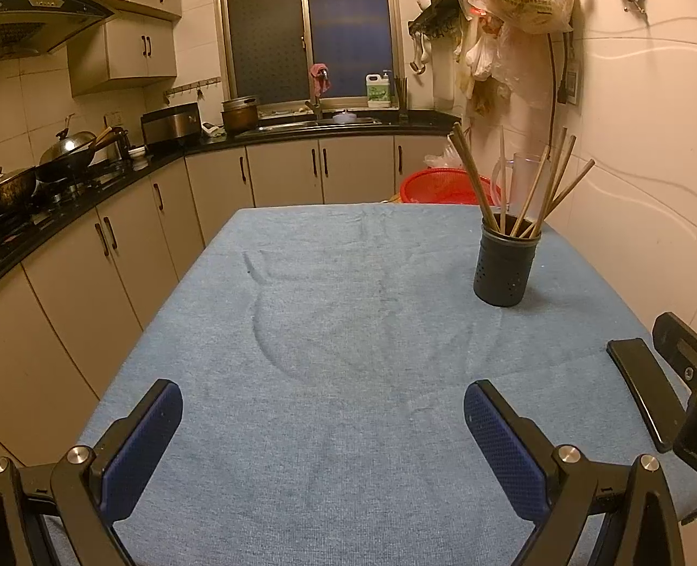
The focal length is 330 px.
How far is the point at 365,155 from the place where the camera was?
60.65 inches

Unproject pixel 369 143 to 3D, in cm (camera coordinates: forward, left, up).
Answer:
(150.9, -10.9, 66.7)

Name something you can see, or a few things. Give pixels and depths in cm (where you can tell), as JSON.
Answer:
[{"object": "black countertop", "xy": [29, 233]}, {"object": "blue-clothed table", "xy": [327, 358], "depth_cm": 34.1}]

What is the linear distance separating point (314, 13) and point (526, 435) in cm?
234.5

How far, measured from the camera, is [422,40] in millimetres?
1551

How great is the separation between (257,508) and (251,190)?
1631mm

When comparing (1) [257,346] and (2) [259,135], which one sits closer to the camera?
(1) [257,346]

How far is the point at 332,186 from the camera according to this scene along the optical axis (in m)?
1.627

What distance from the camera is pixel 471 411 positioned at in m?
0.107

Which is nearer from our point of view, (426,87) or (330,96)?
(426,87)

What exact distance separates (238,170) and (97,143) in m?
0.739

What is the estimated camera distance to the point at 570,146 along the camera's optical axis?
31.3cm

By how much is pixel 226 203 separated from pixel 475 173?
156.3 cm

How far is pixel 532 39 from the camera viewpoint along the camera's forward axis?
587 millimetres

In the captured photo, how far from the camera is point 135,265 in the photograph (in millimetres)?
1140

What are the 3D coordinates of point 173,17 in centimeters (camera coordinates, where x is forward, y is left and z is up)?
(141.6, 108.5, 173.5)

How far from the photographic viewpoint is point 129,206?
1088 millimetres

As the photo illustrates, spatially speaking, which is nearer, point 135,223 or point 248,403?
point 248,403
